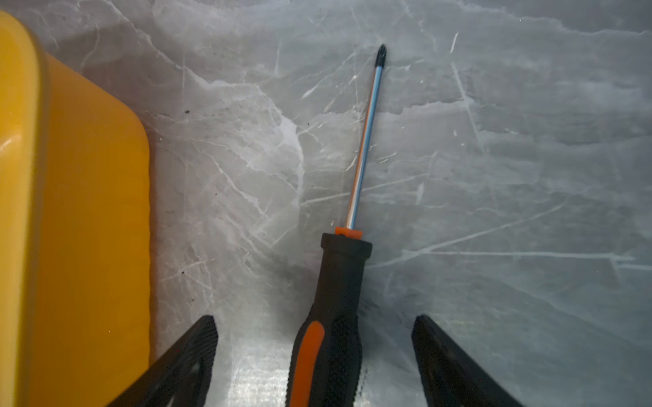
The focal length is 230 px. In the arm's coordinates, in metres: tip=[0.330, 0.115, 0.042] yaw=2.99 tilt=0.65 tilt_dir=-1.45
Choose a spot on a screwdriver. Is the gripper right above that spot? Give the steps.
Screwdriver: pixel (327, 351)
Where the gripper would land: (317, 326)
Gap right in the picture ≈ 0.004 m
Gap up in the picture ≈ -0.007 m
Picture right, in the arm's axes = (cos(yaw), sin(yaw)) = (cos(2.99), sin(2.99)) = (-0.989, 0.151)
Picture up, in the arm's axes = (-sin(yaw), cos(yaw)) = (-0.151, -0.989)
Move = gap right × picture right + gap up × picture up = 0.004 × (-0.989, 0.151) + (-0.007) × (-0.151, -0.989) = (-0.003, 0.008) m
Target = tip + move = (0.330, 0.115) + (-0.003, 0.008) = (0.327, 0.123) m
Distance to move = √((-0.003)² + 0.008²) = 0.009 m
Lined up (within 0.02 m)? 0.009 < 0.02, so yes
